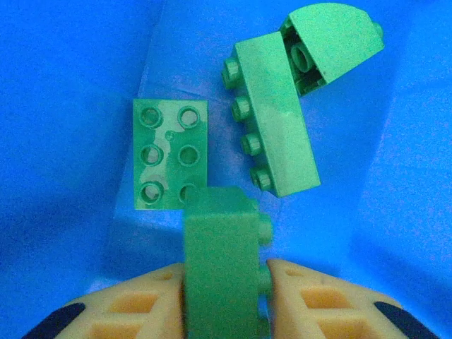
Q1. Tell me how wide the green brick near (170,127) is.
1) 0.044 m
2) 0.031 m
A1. 2) 0.031 m

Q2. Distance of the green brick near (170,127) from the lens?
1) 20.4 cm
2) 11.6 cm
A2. 2) 11.6 cm

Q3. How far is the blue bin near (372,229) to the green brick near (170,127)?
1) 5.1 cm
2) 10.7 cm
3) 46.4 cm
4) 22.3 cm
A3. 2) 10.7 cm

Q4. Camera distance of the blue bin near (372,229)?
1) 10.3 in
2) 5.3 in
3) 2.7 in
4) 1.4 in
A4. 2) 5.3 in

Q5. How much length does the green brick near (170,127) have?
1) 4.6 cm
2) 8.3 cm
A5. 1) 4.6 cm

